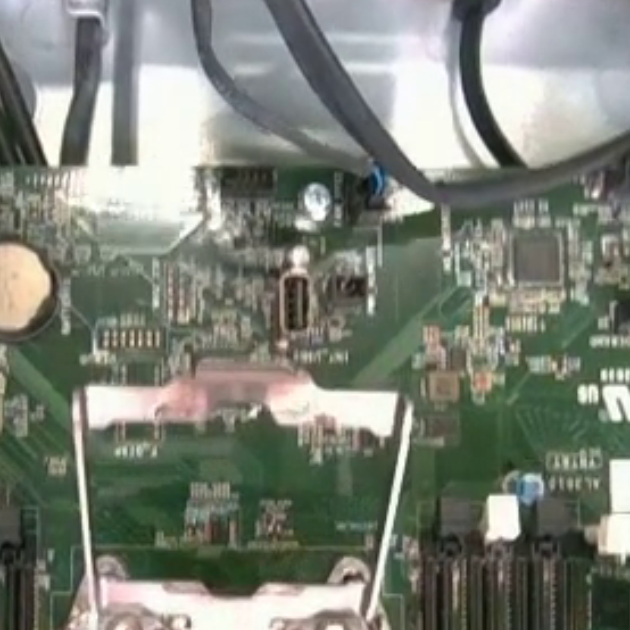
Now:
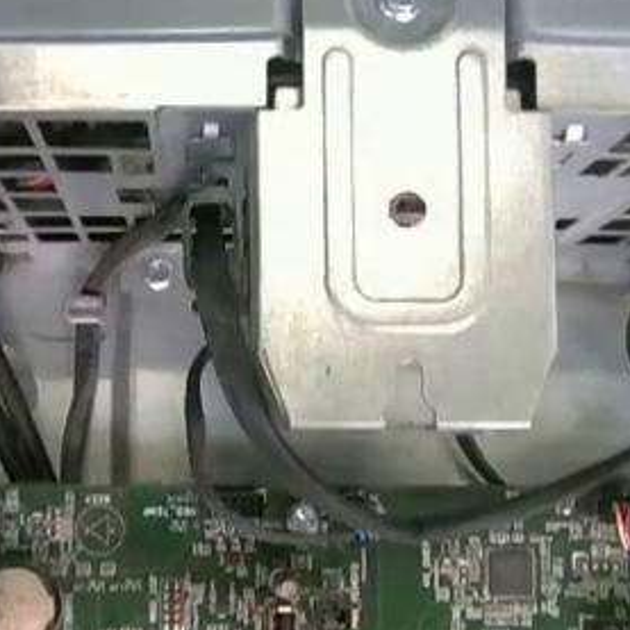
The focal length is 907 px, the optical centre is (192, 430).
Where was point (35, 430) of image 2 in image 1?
[33, 132]
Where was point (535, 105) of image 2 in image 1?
out of view
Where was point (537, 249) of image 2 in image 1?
out of view
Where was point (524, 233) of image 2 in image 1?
out of view
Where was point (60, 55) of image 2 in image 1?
out of view
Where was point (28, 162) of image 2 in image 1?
out of view
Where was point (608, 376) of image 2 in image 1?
out of view
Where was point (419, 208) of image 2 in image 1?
out of view
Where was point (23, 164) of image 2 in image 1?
out of view
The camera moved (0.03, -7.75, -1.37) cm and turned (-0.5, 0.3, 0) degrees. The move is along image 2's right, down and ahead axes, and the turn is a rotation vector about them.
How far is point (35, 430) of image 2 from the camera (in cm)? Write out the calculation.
Same point in image 1: (33, 132)
Lens distortion: small
Without the rotation = (33, 132) rotated by (0.5, -0.3, 0) degrees = (28, 123)
Shift in y = 123 − 430 = -307 px
Pixels from centre = 123 − 430 = -307 px
Depth = (focal length × move down − pixels from centre × move ahead) / shift = (907 × (-7.75) − (-307) × (-1.37)) / (-307) = (-7029.25 − 420.59) / (-307) = -7449.84 / (-307) = 24.3 cm
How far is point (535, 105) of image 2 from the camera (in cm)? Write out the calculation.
Same point in image 1: out of view, so can't triangulate
Estimated depth ≈ 15.0 cm
